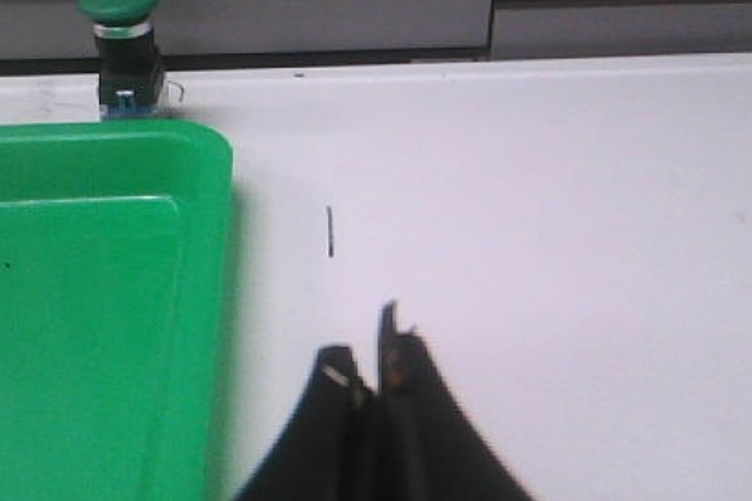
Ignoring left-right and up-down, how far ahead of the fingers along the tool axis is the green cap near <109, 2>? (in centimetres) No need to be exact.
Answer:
Close to 34 cm.
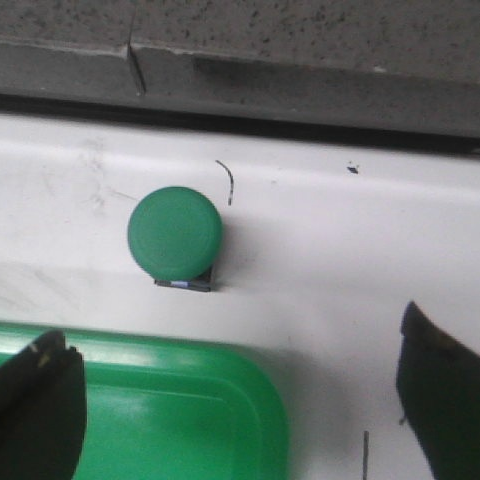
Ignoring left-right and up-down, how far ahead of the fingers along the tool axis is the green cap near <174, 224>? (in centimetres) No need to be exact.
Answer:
Close to 9 cm.
